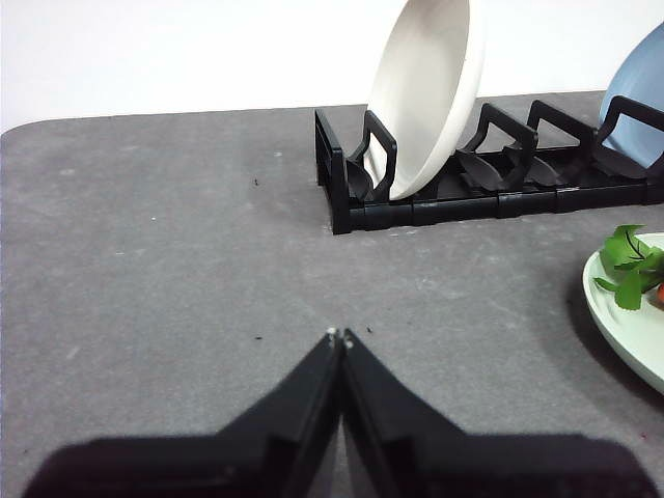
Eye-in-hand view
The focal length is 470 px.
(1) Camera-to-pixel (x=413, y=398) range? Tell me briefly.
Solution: 0.091m, roughly.
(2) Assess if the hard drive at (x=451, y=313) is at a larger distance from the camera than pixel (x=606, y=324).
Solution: This image doesn't seem to have a hard drive in it.
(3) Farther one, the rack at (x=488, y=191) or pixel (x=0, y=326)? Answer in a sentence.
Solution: That's the rack at (x=488, y=191).
